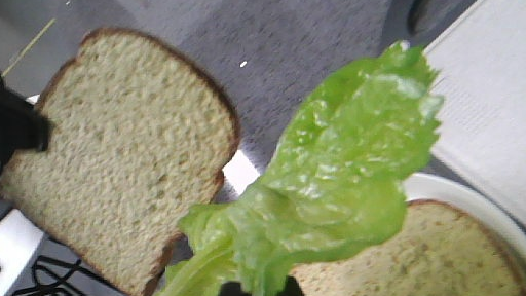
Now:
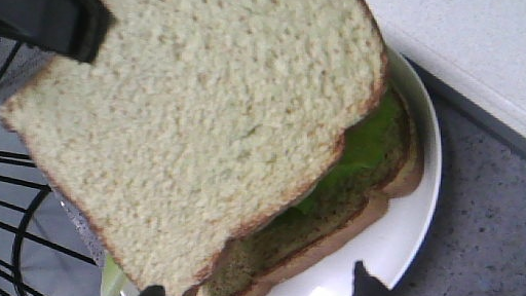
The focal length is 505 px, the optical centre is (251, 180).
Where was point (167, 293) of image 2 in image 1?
on the gripper
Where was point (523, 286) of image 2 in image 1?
out of view
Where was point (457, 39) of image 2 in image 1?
out of view
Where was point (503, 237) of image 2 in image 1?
out of view
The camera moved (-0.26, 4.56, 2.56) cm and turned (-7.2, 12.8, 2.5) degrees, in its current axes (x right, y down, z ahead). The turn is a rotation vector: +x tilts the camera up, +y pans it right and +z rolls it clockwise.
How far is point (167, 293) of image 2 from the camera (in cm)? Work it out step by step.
In image 1: it moves with the camera, so can't triangulate
Depth ≈ 10.5 cm
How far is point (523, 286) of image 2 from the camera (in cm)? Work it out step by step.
In image 1: out of view, so can't triangulate
Depth ≈ 20.6 cm
